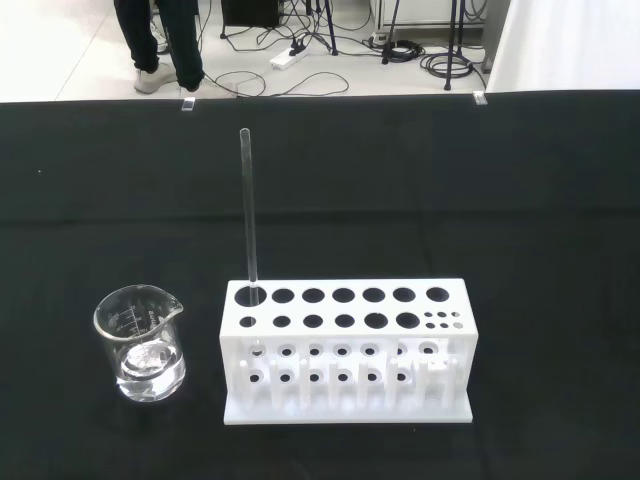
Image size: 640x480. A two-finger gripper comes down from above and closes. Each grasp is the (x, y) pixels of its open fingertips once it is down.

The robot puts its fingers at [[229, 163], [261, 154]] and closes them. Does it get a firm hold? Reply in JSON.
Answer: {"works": true}

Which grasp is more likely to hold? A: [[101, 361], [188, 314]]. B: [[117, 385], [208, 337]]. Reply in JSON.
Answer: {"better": "A", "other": "slips"}

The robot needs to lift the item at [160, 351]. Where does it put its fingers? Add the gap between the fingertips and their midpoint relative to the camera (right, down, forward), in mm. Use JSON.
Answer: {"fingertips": [[92, 346], [191, 314]], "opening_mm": 90, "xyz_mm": [-165, 82, 563]}

